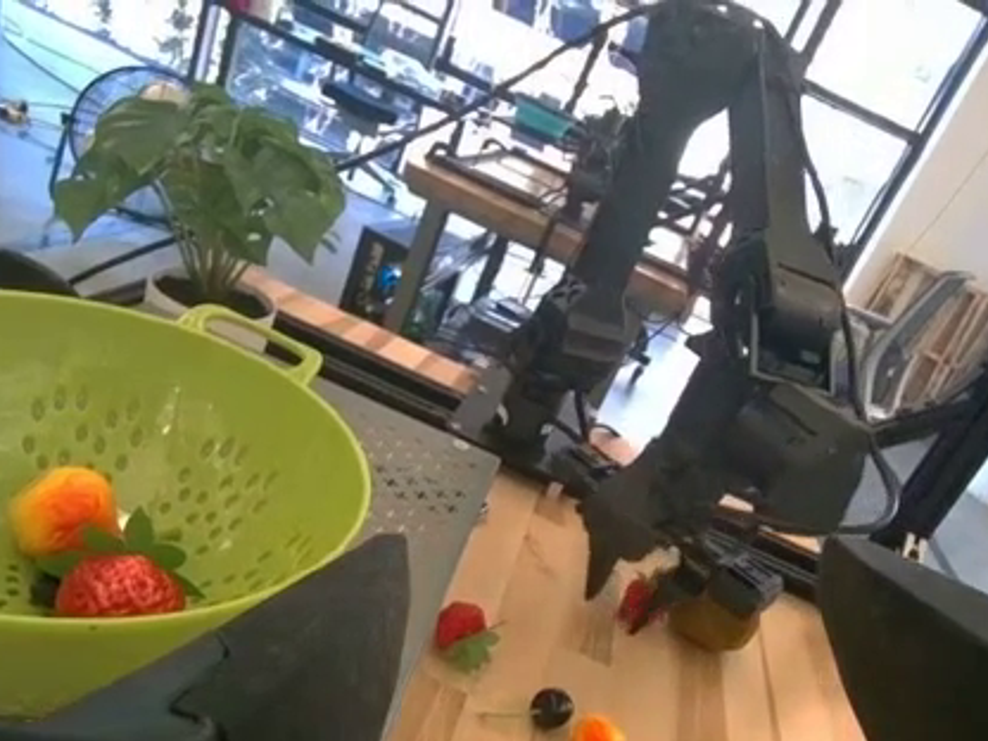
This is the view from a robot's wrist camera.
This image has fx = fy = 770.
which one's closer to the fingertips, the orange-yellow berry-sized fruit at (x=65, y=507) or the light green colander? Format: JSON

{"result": "orange-yellow berry-sized fruit"}

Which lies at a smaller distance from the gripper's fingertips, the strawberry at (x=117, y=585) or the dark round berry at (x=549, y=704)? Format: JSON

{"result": "strawberry"}

